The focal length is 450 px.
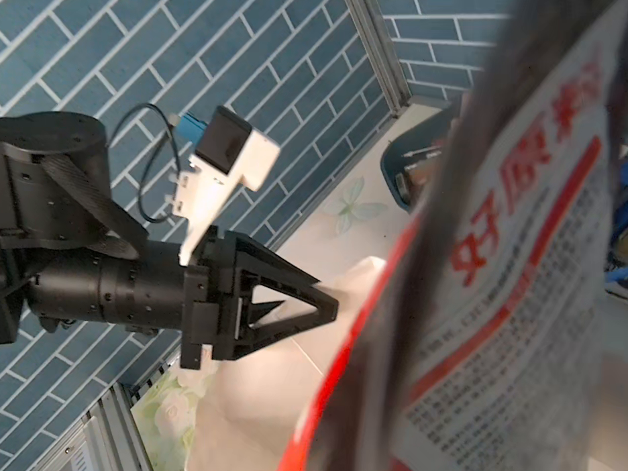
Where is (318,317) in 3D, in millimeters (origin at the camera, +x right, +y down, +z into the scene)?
(1, 52, 307)

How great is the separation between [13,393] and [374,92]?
78.7 cm

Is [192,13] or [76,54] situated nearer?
[76,54]

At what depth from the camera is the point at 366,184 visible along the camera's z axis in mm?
771

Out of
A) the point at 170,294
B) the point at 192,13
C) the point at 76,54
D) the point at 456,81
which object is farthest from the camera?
the point at 456,81

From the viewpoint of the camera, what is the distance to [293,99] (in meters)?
0.78

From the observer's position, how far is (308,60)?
0.77m

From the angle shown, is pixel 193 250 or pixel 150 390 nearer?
pixel 193 250

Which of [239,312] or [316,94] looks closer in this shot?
[239,312]

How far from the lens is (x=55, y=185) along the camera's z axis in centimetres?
22.4

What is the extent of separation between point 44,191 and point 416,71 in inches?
28.95

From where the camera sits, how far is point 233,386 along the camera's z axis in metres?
0.32

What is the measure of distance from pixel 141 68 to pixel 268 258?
44.3cm

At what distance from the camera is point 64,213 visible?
23.5 centimetres

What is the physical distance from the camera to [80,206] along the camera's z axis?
0.774ft

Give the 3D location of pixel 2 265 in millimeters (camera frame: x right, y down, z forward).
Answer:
(-182, 16, 238)

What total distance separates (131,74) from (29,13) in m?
0.14

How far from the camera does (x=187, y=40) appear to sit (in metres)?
0.64

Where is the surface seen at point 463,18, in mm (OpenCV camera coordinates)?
(201, -280, 693)

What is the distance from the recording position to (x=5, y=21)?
1.633ft

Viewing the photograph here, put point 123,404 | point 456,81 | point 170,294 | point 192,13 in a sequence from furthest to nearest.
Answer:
point 456,81, point 123,404, point 192,13, point 170,294

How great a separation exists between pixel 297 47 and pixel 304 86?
0.190 ft

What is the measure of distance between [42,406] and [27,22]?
21.14 inches
